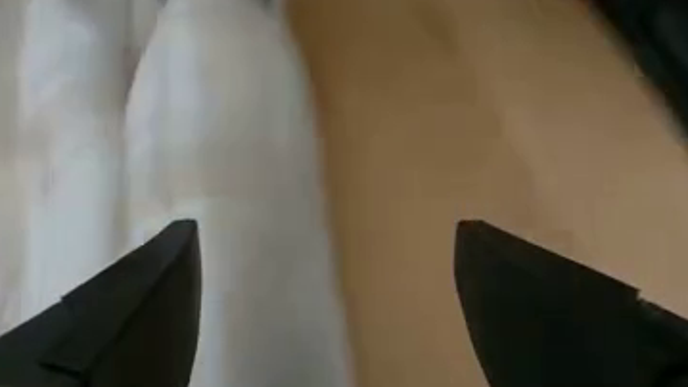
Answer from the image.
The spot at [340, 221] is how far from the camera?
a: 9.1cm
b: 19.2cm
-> b
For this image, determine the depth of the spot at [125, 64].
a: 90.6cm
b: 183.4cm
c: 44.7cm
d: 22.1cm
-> d
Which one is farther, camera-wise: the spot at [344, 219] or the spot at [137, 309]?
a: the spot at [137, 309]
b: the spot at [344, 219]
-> b
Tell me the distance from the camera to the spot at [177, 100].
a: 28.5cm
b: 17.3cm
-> b
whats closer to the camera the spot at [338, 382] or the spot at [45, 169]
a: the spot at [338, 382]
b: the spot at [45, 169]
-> a
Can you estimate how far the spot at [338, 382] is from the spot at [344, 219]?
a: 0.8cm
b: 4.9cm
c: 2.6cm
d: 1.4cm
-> b
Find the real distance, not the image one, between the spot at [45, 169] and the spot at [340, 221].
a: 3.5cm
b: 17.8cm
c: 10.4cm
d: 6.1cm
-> c
